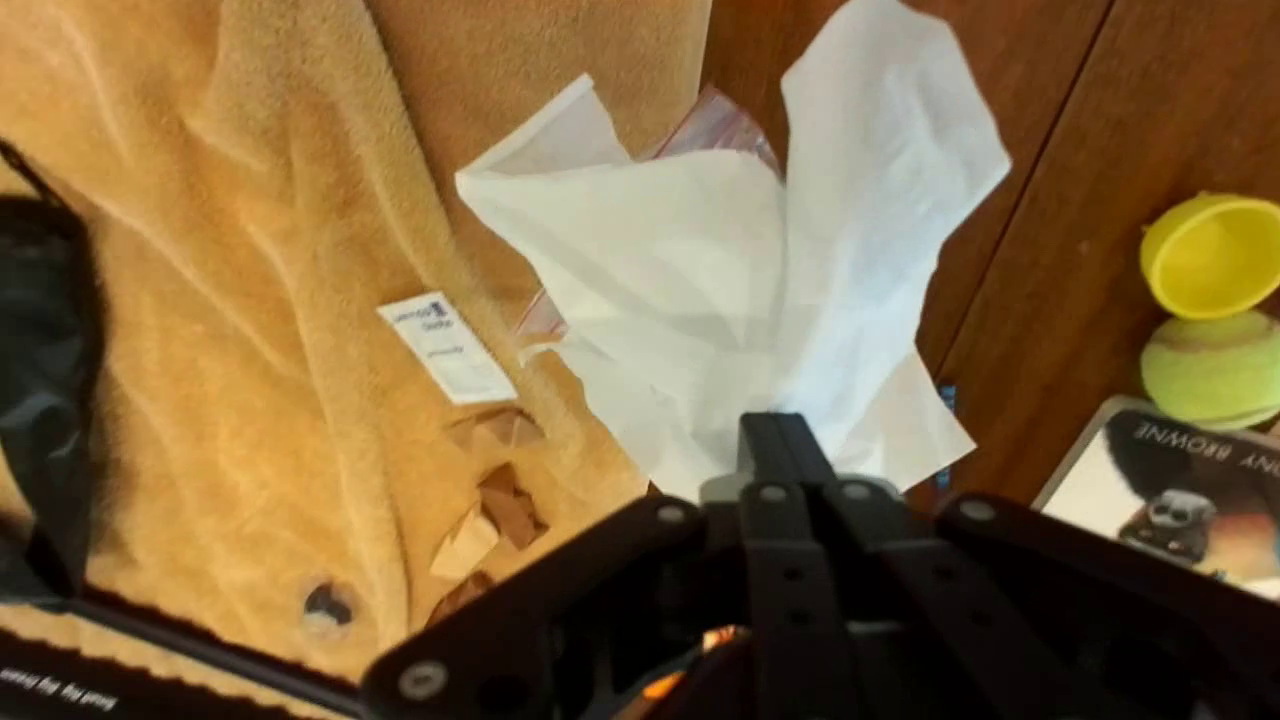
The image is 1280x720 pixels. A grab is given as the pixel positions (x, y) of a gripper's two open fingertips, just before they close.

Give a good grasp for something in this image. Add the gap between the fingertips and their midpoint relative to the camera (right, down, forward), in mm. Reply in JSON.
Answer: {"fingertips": [[457, 498], [503, 549]], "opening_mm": 54, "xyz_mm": [-114, 113, 517]}

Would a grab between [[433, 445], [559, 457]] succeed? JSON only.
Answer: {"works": false, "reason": "slips"}

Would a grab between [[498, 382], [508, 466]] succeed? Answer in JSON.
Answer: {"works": true}

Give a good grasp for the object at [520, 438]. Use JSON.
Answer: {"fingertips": [[480, 396], [507, 459]]}

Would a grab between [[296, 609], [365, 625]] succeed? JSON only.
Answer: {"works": true}

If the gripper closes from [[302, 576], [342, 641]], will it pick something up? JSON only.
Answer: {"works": true}

